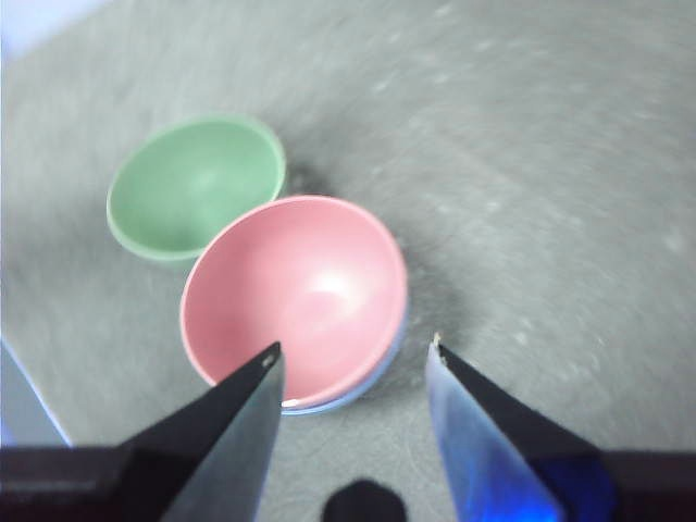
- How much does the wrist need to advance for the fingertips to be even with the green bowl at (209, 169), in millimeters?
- roughly 353mm
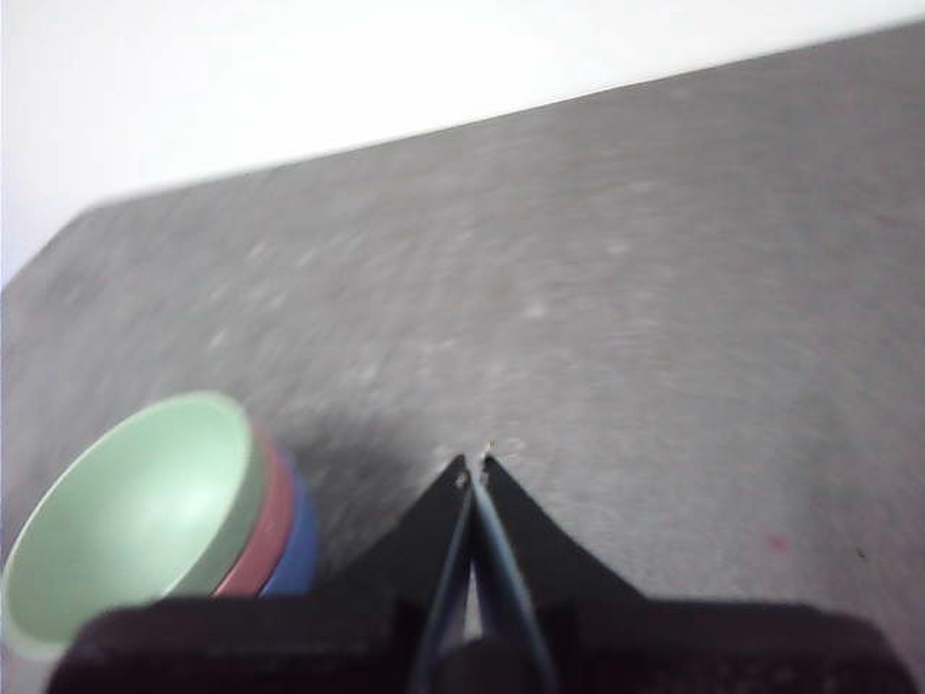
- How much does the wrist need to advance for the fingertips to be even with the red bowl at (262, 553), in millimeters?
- roughly 155mm
